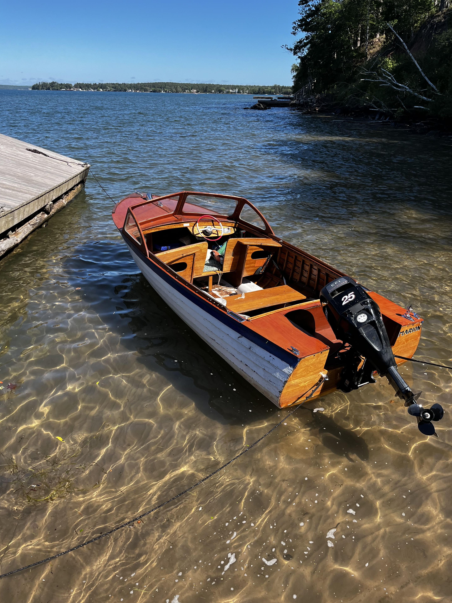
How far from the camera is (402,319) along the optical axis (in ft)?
17.6

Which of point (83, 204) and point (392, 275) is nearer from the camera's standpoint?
point (392, 275)

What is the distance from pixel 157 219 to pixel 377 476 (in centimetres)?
657

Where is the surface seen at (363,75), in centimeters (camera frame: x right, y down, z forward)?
(1730, -2845, 4806)

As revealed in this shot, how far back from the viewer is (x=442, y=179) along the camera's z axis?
59.9 feet

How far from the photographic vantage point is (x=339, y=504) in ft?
14.3

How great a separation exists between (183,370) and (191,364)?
19 cm

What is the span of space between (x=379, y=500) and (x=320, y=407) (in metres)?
1.47

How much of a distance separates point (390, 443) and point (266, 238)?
4.49 metres

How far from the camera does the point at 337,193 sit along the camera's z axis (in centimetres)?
1640

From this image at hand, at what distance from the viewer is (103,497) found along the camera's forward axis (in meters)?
4.45

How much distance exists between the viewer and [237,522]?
4.19 m

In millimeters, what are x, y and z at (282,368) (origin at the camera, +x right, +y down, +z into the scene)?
(705, 839, 4812)

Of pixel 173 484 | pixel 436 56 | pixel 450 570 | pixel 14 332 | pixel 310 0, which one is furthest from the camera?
pixel 310 0

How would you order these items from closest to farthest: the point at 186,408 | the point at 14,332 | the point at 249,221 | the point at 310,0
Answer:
the point at 186,408
the point at 14,332
the point at 249,221
the point at 310,0

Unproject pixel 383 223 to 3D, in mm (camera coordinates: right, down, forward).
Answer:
(5297, -2629, 12845)

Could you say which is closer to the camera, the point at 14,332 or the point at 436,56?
the point at 14,332

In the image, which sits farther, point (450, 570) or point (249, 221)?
point (249, 221)

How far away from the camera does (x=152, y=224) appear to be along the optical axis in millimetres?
8426

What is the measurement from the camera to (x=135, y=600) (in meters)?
3.55

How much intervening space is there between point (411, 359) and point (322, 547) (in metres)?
2.68

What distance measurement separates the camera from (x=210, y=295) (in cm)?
701

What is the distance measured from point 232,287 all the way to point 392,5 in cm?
5436
